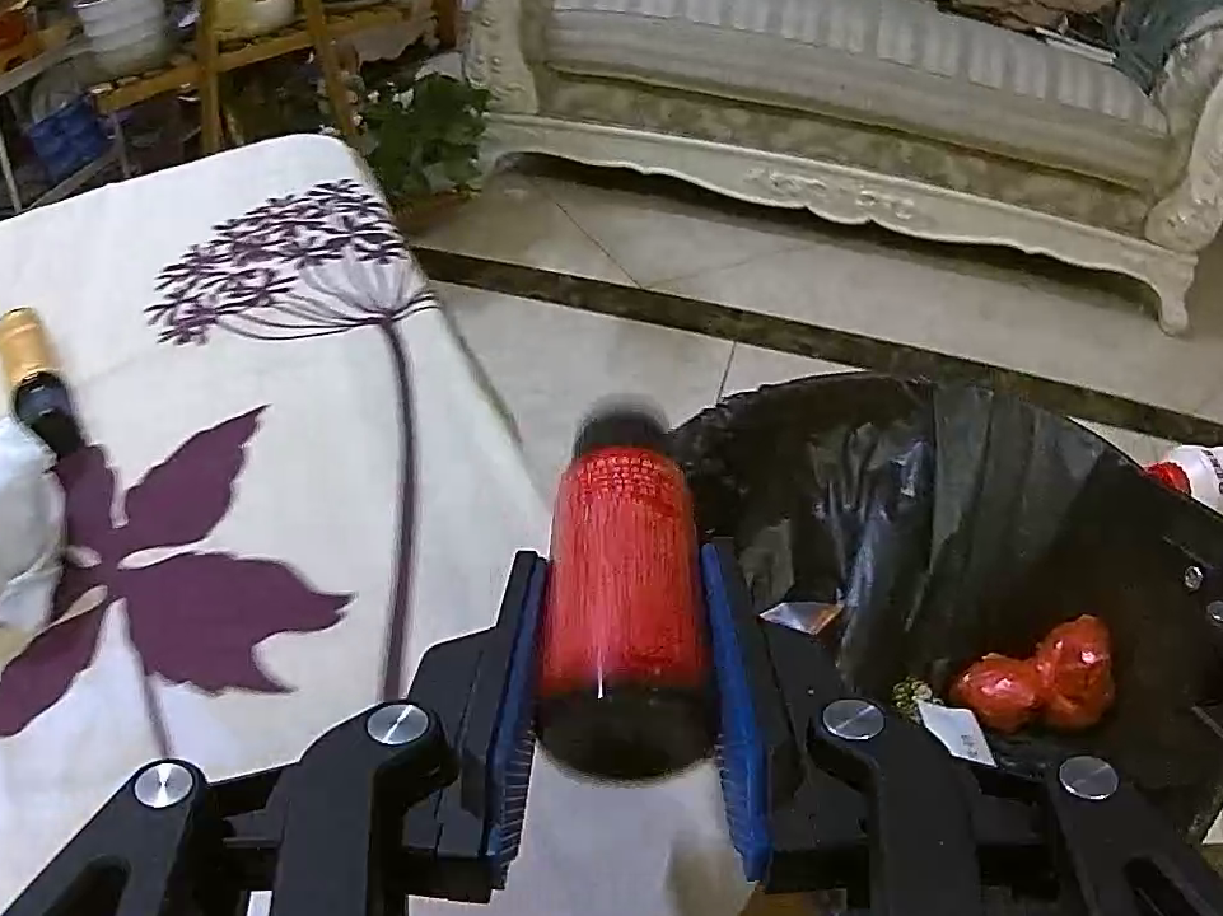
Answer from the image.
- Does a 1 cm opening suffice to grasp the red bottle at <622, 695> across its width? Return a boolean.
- false
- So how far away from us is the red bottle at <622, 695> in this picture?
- 9.1 cm
